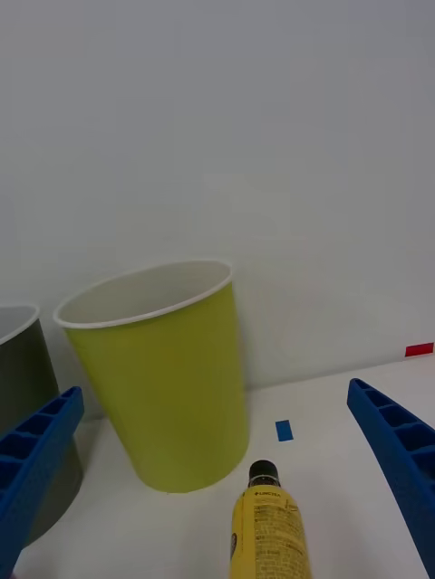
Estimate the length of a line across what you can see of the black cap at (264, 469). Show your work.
Actual size: about 2.7 cm
Endpoints: (249, 469), (276, 469)
Size in the image = 276 - 249 = 27 px
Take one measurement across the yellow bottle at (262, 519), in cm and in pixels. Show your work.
Actual size: about 5.7 cm
Endpoints: (233, 519), (301, 519)
Size in the image = 301 - 233 = 68 px
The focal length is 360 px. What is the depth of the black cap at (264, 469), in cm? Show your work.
Distance from the camera = focal length * actual size / size in the image = 360 * 2.7 / 27 = 36.0 cm
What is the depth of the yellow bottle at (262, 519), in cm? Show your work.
Distance from the camera = focal length * actual size / size in the image = 360 * 5.7 / 68 = 30.2 cm
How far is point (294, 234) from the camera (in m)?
0.486
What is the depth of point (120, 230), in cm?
47.0
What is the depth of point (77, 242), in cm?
47.2
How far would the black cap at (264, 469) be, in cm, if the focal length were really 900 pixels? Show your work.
Distance from the camera = focal length * actual size / size in the image = 900 * 2.7 / 27 = 90.0 cm
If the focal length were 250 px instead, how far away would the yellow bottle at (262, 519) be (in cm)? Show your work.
Distance from the camera = focal length * actual size / size in the image = 250 * 5.7 / 68 = 21.0 cm
